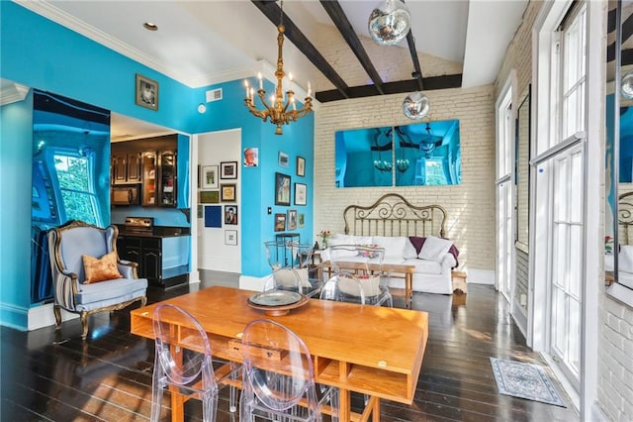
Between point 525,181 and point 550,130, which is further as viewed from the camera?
point 525,181

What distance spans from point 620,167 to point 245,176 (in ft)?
15.5

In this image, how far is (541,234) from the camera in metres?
2.86

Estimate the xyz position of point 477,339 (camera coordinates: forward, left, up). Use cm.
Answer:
(318, -171, -136)

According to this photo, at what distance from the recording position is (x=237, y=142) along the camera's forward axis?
22.4 ft

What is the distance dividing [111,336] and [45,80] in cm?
308

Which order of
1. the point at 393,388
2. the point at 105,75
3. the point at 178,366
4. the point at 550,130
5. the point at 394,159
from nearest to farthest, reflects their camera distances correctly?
the point at 393,388 → the point at 178,366 → the point at 550,130 → the point at 105,75 → the point at 394,159

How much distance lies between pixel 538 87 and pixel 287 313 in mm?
3109

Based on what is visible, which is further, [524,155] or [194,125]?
[194,125]

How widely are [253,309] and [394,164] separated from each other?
5.28 meters

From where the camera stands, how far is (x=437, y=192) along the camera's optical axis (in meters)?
6.16

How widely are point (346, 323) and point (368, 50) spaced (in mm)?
6636

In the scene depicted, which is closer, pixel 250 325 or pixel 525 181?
pixel 250 325

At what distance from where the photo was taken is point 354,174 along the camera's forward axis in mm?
6852

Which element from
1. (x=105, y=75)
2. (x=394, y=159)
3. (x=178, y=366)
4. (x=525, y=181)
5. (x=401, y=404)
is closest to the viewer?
(x=178, y=366)

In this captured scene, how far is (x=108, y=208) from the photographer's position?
4266 millimetres

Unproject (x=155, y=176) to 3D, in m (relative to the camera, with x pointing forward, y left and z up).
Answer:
(5.78, 3.10, 0.66)

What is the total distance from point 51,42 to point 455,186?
21.8ft

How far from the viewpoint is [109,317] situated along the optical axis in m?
3.84

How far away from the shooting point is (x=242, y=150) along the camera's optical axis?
5.32 meters

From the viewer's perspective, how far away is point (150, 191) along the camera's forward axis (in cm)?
587

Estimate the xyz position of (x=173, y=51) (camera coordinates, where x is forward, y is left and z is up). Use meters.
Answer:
(4.55, 2.18, 2.43)

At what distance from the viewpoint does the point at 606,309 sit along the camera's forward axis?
5.45 feet
